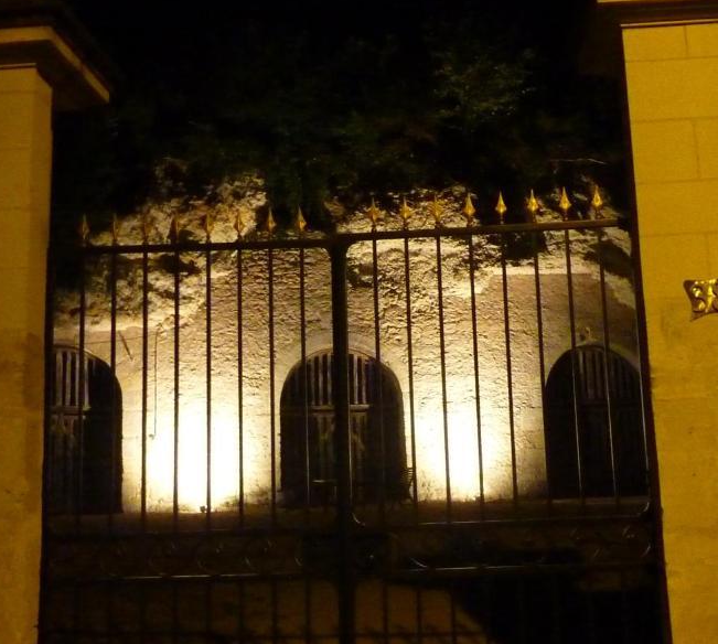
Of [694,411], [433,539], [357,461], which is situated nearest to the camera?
[694,411]

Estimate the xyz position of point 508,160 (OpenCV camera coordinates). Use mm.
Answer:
(1914, -2057, 12279)

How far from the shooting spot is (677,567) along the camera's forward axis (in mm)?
3875

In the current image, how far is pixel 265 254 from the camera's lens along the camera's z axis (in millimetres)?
12360

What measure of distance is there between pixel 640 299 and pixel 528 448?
26.4ft

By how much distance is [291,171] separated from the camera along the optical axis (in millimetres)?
12246

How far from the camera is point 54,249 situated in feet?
15.1

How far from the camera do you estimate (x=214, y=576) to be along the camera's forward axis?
14.4ft

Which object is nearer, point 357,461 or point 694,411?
point 694,411

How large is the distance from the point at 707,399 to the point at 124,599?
5.79 m

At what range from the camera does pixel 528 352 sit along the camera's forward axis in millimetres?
12603

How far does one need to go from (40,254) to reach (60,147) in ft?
24.9

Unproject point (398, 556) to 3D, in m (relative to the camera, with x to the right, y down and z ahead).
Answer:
(0.23, 1.35, 5.47)

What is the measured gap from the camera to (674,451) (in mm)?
3949

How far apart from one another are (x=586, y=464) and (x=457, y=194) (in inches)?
162

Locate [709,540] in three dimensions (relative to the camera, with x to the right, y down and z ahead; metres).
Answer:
(1.43, 0.89, 3.89)

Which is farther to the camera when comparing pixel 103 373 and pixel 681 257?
pixel 103 373

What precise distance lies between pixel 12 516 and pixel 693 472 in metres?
2.89

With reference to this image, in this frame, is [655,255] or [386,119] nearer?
[655,255]

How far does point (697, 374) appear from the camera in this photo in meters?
3.99

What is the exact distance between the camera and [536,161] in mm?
12136

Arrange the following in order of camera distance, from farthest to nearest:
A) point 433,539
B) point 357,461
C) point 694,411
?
point 357,461, point 433,539, point 694,411

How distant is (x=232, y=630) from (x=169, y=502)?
5.19m
